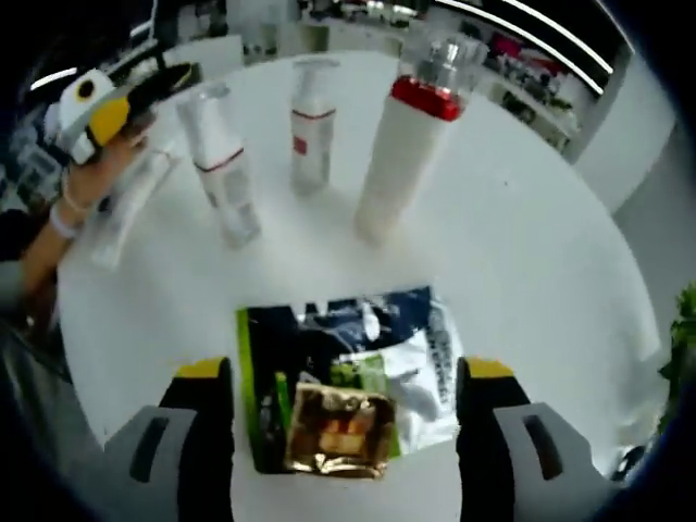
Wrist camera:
Prompt: I want to know how far point (301, 97) is from the camera. Round it.
Response: Roughly 13cm

Prompt: Between the red collar at (426, 98) and the red label at (300, 144), which is further from where the shot was taken?
Response: The red label

Prompt: Estimate depth: point (390, 122). Round it.
Response: Roughly 11cm

Prompt: How far are the red collar at (426, 98) and the red label at (300, 144) from each other? Round it.
Response: Roughly 11cm

Prompt: Give me the depth of point (370, 191). Round it.
Response: Roughly 15cm

Prompt: Calculate the distance from point (301, 97) to point (207, 100). Round it.
Response: Roughly 8cm

